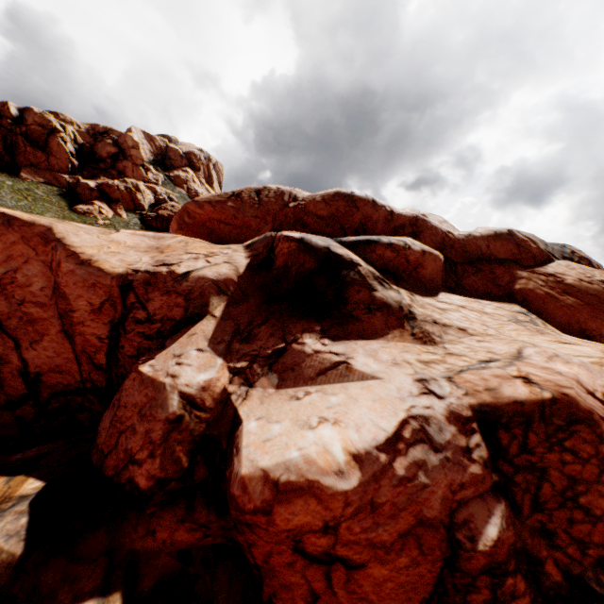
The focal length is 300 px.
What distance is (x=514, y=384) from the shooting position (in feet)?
31.3

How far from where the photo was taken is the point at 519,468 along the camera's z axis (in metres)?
8.04

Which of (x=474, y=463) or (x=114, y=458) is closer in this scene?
(x=474, y=463)

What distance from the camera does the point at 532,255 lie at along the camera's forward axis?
22.1m

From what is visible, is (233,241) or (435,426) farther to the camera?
(233,241)

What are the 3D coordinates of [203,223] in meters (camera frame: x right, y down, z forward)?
(-7.75, -6.19, 23.73)

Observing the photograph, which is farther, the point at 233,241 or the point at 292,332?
the point at 233,241

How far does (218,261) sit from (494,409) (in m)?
14.0

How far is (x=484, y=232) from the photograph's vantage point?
22.7m

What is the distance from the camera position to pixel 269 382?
11.8 m

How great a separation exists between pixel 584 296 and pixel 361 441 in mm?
20309

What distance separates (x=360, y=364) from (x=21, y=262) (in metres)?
17.6

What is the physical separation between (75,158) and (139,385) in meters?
68.7

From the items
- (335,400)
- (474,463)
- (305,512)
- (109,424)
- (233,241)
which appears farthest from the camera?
(233,241)

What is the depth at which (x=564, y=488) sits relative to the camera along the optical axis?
25.0 feet

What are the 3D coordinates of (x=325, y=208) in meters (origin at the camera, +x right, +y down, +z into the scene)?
(1.67, -6.78, 21.80)

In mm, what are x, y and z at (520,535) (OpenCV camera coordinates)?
(5330, 5698, 7367)

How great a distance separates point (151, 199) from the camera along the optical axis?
208 feet

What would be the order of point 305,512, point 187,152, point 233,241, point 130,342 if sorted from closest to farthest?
1. point 305,512
2. point 130,342
3. point 233,241
4. point 187,152

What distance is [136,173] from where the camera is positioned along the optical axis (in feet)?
214

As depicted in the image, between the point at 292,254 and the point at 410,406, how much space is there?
33.1 ft

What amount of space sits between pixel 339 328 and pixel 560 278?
55.0 feet

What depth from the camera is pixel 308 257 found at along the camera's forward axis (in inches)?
631
